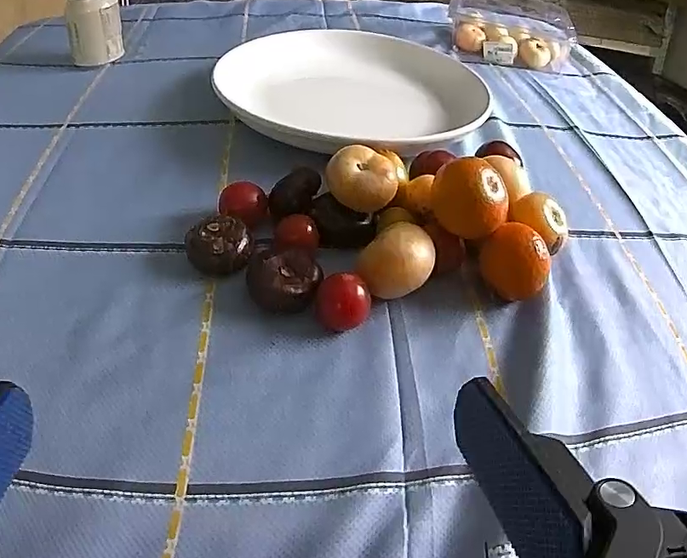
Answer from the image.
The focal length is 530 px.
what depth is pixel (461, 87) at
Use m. 0.489 meters
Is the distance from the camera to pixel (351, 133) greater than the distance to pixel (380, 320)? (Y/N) Y
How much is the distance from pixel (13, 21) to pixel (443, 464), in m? 1.589 meters
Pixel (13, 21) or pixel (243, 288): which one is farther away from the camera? pixel (13, 21)
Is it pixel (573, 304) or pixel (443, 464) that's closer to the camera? pixel (443, 464)
